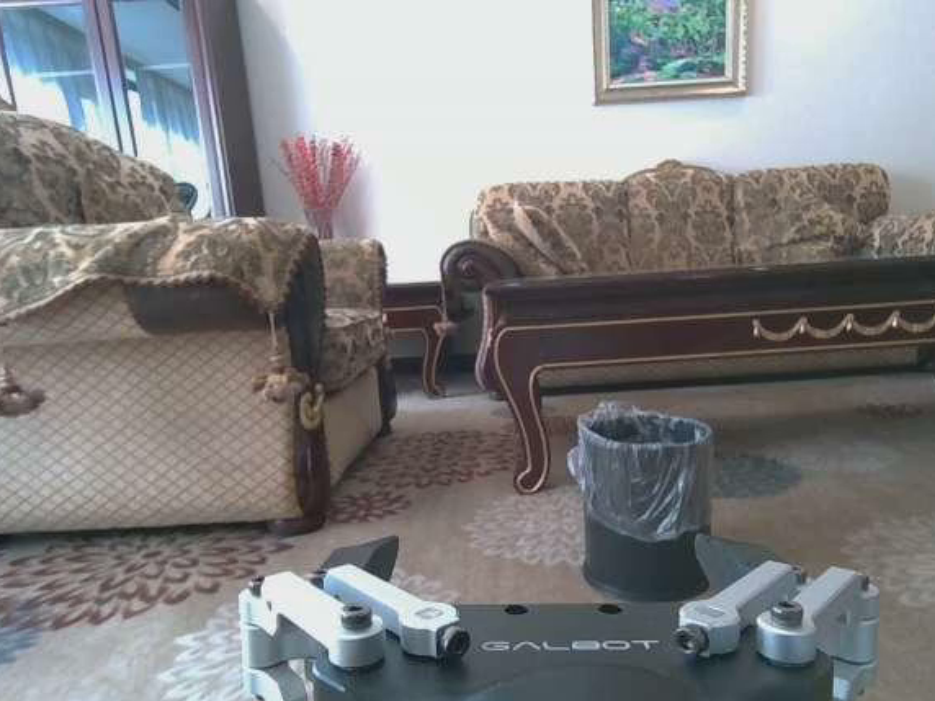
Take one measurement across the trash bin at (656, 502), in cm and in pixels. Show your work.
Physical size ≈ 19.7 cm
Endpoints: (584, 502), (710, 502)
Size in the image = 710 − 584 = 126 px
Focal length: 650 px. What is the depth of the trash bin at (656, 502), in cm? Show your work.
Distance from the camera = focal length × physical size / size in the image = 650 × 19.7 / 126 = 101.6 cm
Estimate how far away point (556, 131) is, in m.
3.32
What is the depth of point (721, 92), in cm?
327.8
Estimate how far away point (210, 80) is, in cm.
288.9
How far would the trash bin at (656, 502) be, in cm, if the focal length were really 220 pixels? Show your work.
Distance from the camera = focal length × physical size / size in the image = 220 × 19.7 / 126 = 34.4 cm
